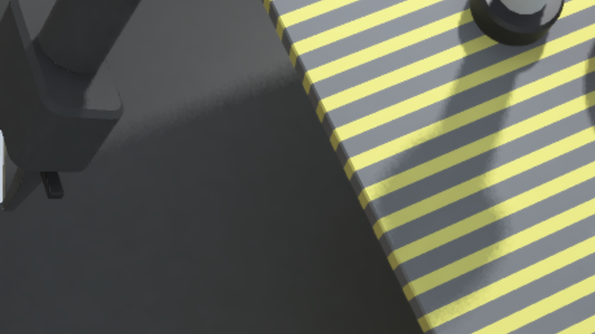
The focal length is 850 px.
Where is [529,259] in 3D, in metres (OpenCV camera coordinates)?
(0.207, 0.082, 0.753)

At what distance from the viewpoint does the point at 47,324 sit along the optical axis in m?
1.462

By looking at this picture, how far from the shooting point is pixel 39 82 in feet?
1.639

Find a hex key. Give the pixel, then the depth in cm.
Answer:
(0, 173), 60.0 cm

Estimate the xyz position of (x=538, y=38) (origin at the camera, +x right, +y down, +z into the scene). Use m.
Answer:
(0.230, -0.123, 0.810)

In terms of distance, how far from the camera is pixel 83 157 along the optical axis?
0.540m

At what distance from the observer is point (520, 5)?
30.61 inches

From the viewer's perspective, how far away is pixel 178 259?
151.7 centimetres

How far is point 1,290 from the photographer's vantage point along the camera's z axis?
1473 millimetres

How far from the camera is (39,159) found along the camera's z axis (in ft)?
1.713

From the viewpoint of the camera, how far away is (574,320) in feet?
2.427
